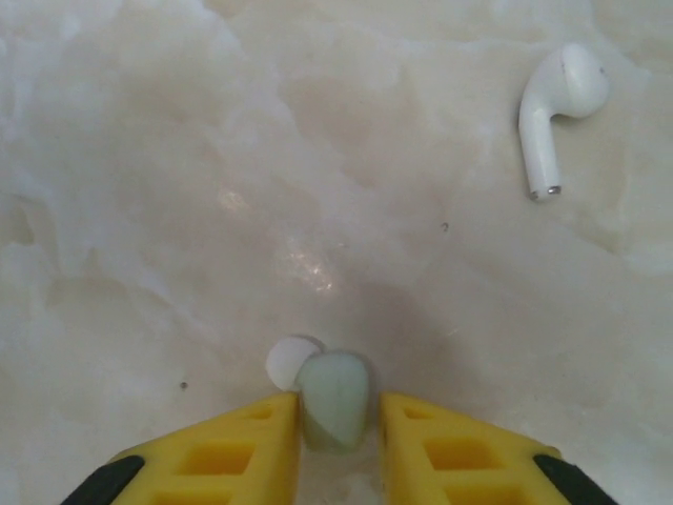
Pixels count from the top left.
The range from the camera to the white stemmed earbud at pixel [555, 110] is ninety-two millimetres.
In the real scene, pixel [467, 379] and the white stemmed earbud at pixel [555, 110] are separated by sixty-four millimetres, point to point.
The pale green earbud at pixel [334, 398] sits ninety-one millimetres from the camera.
The distance from the camera to the marble table at pixel [158, 158] is one hundred six millimetres.
From where the picture was taken, pixel [445, 134] is about ninety-eight millimetres away.
Pixel [467, 379] has a depth from the camera of ninety-three millimetres.
Pixel [60, 128] lies at roughly one hundred ten millimetres from the camera.
Pixel [652, 468] has a depth from the camera of eighty-seven millimetres.
